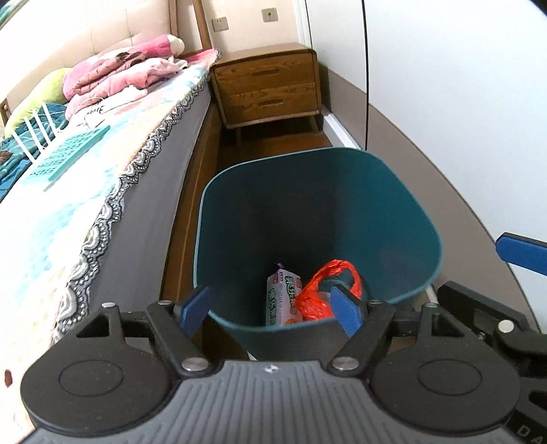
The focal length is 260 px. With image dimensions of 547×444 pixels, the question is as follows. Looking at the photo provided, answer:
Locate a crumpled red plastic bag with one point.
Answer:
[324, 291]

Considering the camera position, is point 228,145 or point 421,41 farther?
point 228,145

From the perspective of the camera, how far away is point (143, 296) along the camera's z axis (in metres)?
0.339

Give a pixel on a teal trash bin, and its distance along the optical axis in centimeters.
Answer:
(317, 164), 32.6 centimeters

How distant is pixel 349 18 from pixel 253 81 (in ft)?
1.864

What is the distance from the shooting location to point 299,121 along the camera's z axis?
52.76 inches

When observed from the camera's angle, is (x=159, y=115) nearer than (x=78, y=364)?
No

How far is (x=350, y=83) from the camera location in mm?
782

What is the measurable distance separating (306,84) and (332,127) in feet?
0.788

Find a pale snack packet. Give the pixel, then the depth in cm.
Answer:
(282, 296), 40.3 cm

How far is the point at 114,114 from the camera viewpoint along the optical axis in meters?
0.594

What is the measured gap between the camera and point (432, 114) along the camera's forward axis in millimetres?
378

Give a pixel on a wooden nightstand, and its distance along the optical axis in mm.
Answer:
(269, 89), 1066 mm

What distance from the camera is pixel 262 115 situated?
1158mm

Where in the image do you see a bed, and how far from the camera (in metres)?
[103, 153], 0.393 metres

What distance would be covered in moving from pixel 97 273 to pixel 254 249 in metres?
0.228

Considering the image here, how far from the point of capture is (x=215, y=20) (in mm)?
1050

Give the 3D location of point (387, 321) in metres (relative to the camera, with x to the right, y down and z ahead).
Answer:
(0.044, 0.036, 0.084)

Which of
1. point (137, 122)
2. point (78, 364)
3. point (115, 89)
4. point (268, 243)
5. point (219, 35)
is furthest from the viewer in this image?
point (219, 35)

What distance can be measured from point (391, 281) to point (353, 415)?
28.5cm

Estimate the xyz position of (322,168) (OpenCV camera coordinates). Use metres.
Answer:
(0.068, -0.077, 0.330)

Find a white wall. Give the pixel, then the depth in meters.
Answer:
(461,86), 0.273 meters

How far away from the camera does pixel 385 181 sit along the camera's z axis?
10.94 inches
